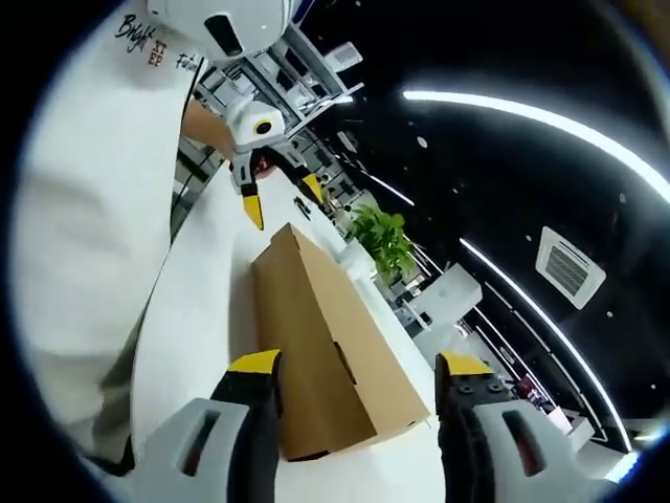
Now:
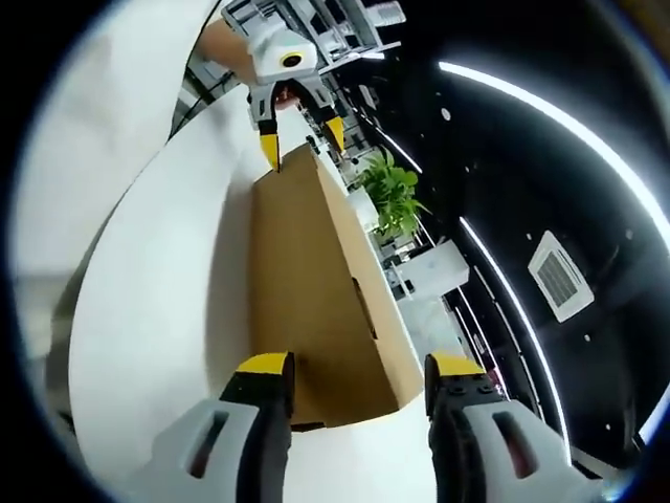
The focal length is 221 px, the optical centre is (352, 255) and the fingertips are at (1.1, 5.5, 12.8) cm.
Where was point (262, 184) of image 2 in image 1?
[258, 265]
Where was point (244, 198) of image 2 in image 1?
[245, 280]
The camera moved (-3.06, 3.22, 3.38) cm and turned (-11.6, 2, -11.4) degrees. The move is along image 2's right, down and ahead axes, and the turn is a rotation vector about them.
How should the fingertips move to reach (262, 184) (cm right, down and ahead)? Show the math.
Match in image 1: (258, 265)
Lens distortion: too large to triangulate
Depth ≈ 25.4 cm
Right of the camera ≈ -11.5 cm
Down from the camera ≈ -8.9 cm
Offset = (right, down, depth) − fingertips = (-11.5, -8.9, 25.4) − (1.1, 5.5, 12.8) = (-12.6, -14.4, 12.6) cm
Would closing now pinch that exact spot? no
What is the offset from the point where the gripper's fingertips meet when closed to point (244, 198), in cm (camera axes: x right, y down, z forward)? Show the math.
Match in image 1: (245, 280)
Lens distortion: too large to triangulate
Depth ≈ 23.1 cm
Right of the camera ≈ -12.7 cm
Down from the camera ≈ -6.7 cm
Offset = (right, down, depth) − fingertips = (-12.7, -6.7, 23.1) − (1.1, 5.5, 12.8) = (-13.8, -12.2, 10.3) cm
Would closing now pinch that exact spot? no
